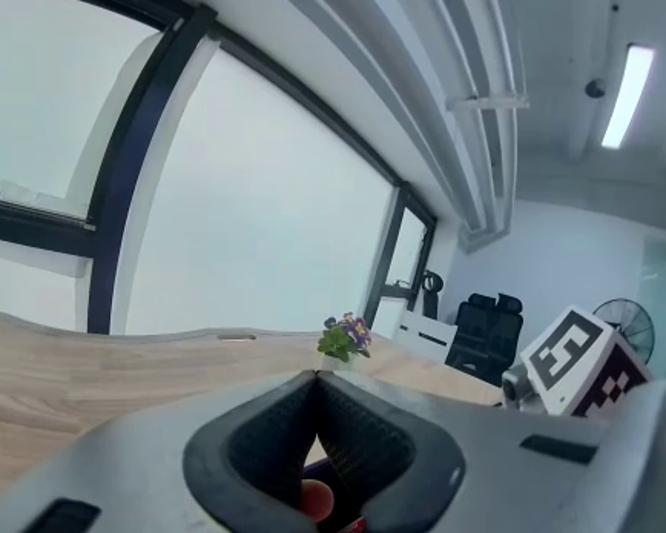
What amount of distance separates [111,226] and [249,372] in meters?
0.577

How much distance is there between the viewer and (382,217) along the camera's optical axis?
1.744m

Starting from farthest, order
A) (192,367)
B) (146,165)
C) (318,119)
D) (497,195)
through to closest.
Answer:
1. (497,195)
2. (318,119)
3. (146,165)
4. (192,367)

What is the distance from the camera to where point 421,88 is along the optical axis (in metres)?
1.003

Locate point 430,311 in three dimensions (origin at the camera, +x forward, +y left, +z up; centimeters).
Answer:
(171.0, -74.8, -34.1)

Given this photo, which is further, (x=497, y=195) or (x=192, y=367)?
(x=497, y=195)

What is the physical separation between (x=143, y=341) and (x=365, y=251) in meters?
1.462

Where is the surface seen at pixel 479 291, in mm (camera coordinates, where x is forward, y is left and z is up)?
(2924, -2008, -340)

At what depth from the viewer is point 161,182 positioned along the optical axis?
649 mm

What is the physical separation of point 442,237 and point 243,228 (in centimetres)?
216.2

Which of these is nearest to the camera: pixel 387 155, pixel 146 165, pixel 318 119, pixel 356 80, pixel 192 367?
pixel 192 367

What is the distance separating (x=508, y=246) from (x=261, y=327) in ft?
10.774

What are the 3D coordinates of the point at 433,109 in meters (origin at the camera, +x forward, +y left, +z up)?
(1.143, -0.599, 0.899)

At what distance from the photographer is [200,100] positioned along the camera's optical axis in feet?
2.157

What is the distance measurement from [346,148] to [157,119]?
3.338 ft

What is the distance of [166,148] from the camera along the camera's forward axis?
2.052 feet

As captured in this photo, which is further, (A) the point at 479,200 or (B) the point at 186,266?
(A) the point at 479,200

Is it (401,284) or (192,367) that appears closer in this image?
(192,367)

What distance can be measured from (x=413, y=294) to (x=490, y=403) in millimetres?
1926

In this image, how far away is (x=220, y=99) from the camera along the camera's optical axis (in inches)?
27.93

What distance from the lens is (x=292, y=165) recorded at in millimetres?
1041

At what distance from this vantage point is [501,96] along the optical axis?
821 millimetres

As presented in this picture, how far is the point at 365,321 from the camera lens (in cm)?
177.9
